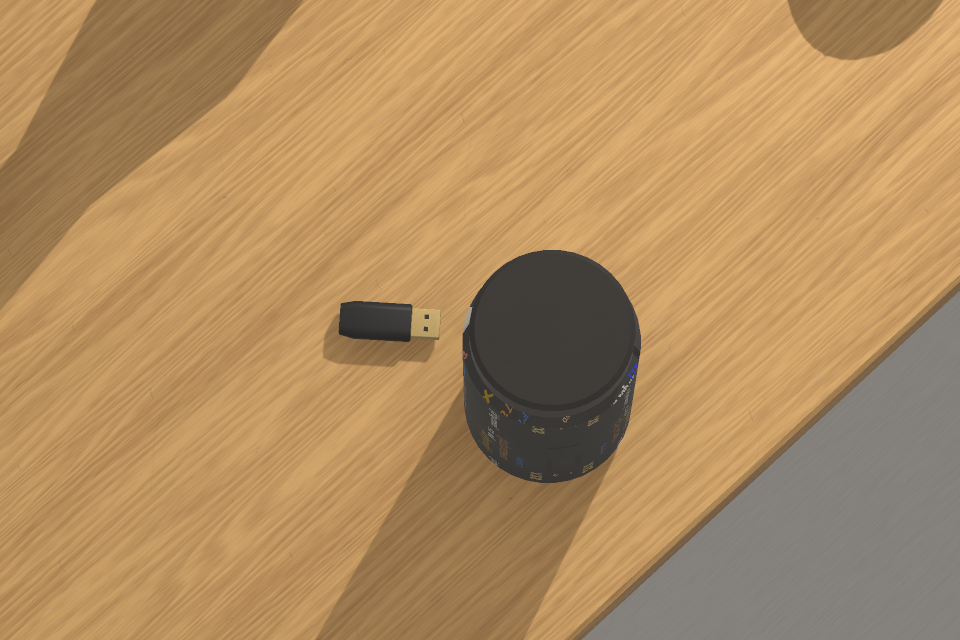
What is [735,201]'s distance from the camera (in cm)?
161.5

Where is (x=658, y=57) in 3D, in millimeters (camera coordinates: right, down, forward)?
(76, -111, 1631)

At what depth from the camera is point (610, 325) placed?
57.82 inches

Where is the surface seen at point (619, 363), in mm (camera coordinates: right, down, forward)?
(53, 17, 1465)

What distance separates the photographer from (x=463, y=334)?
58.59 inches

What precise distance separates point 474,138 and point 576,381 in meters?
0.192

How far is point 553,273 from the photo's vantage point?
1474 millimetres

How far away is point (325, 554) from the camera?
157.9 centimetres

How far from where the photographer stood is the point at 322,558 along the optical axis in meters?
1.579

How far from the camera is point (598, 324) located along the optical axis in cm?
146.9

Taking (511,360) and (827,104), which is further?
(827,104)

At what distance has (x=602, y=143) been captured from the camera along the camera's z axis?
1.622 m

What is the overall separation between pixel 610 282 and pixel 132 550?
0.246 metres

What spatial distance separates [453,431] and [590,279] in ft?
0.472

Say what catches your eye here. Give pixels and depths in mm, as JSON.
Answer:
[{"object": "USB stick", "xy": [388, 321], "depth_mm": 1594}]

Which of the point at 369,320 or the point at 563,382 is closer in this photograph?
the point at 563,382

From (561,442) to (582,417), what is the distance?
0.030 meters

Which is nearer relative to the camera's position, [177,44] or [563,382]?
[563,382]
